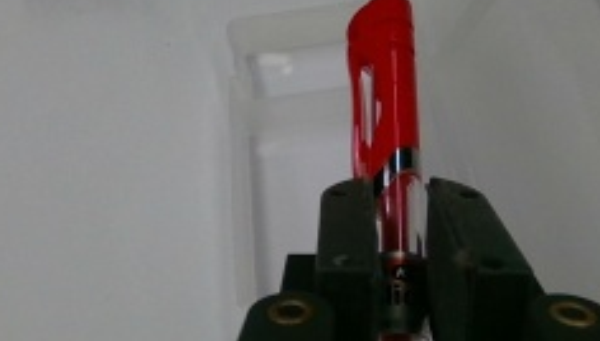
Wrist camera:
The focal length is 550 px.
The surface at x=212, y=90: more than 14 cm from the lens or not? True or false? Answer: true
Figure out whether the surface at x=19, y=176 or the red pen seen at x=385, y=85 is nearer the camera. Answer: Comparing how far the red pen seen at x=385, y=85 and the surface at x=19, y=176 are from the camera, the nearer is the red pen seen at x=385, y=85.
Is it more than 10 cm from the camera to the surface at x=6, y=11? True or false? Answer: true
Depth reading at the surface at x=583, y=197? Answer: The camera's distance to the surface at x=583, y=197 comes out to 18.8 cm.
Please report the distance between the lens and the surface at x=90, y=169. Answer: The distance from the camera to the surface at x=90, y=169 is 22.4 cm.
